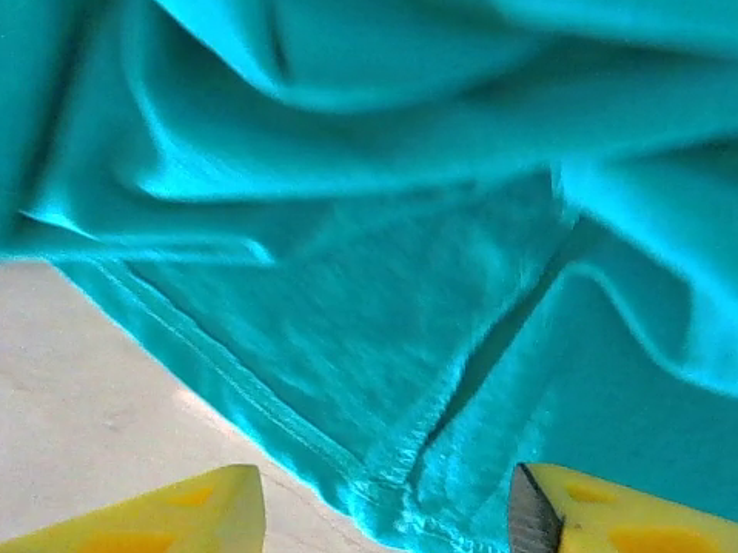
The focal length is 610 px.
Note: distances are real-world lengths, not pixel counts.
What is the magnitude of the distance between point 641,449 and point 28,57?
17.8 centimetres

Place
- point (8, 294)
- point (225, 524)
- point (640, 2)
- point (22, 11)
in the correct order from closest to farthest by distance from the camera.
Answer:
point (225, 524) < point (640, 2) < point (22, 11) < point (8, 294)

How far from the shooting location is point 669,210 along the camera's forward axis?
0.113 meters

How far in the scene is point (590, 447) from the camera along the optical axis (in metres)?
0.147

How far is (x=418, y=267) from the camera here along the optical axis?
156 millimetres

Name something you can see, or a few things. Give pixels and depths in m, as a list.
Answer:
- t-shirt (416, 344): 0.159 m

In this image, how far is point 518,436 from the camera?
0.150m

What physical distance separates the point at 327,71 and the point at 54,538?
8.7cm

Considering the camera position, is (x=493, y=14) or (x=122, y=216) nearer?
(x=493, y=14)

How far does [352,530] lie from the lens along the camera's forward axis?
0.557ft

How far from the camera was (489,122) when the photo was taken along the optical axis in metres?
0.117

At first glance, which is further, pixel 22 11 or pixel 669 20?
pixel 22 11

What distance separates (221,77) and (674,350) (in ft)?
0.387

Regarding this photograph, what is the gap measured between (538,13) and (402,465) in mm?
114

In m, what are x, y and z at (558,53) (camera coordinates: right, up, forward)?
(0.036, 0.043, 0.114)

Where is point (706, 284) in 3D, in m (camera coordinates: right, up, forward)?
(0.065, -0.001, 0.115)

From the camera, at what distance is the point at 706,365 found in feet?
0.413

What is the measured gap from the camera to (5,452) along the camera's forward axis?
0.669 ft
